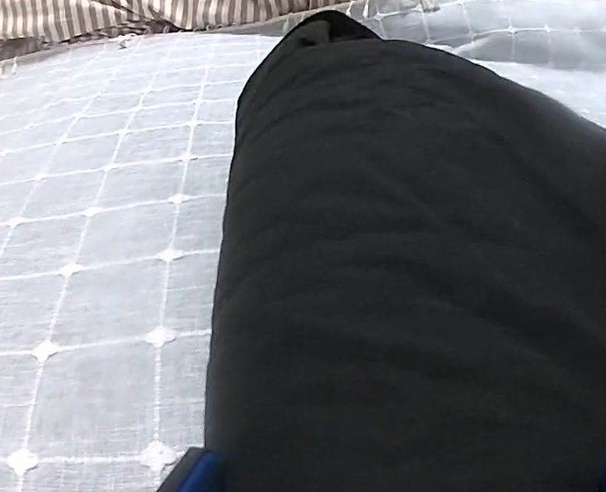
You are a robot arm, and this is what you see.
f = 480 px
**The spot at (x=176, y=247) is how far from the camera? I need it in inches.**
The depth of the spot at (x=176, y=247) is 12.1 inches.

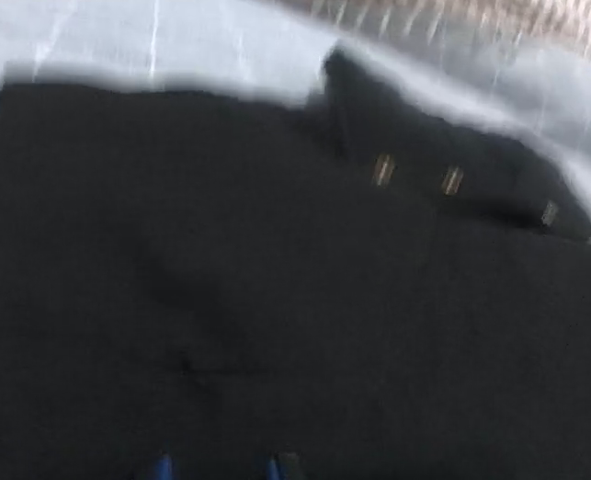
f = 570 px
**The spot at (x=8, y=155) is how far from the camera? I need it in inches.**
The depth of the spot at (x=8, y=155) is 6.8 inches.

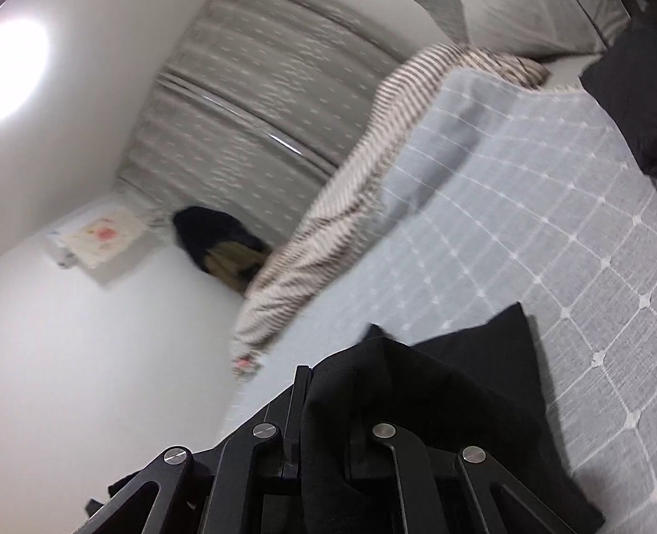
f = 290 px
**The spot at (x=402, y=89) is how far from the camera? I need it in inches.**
The depth of the spot at (x=402, y=89) is 32.9 inches.

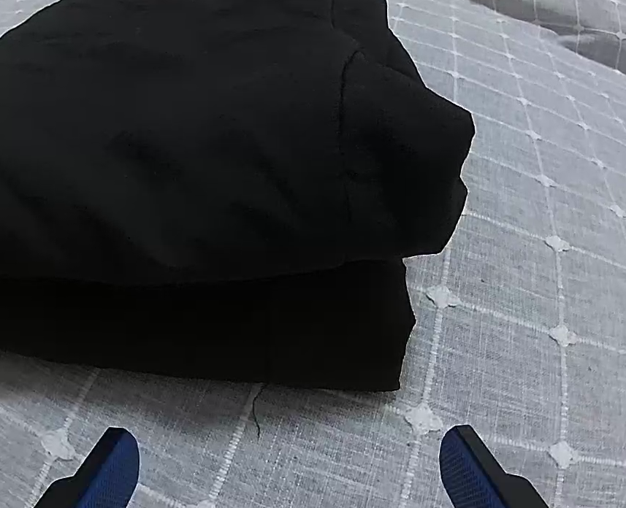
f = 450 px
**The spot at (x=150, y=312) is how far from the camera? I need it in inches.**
The depth of the spot at (x=150, y=312) is 6.2 inches.

